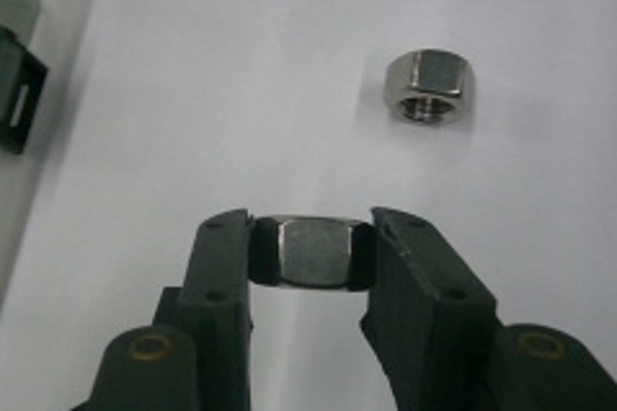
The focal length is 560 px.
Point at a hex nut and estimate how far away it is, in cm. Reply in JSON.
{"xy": [427, 84], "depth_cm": 13.9}
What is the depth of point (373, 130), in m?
0.16
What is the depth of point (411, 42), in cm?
16.5
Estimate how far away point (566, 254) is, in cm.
15.0
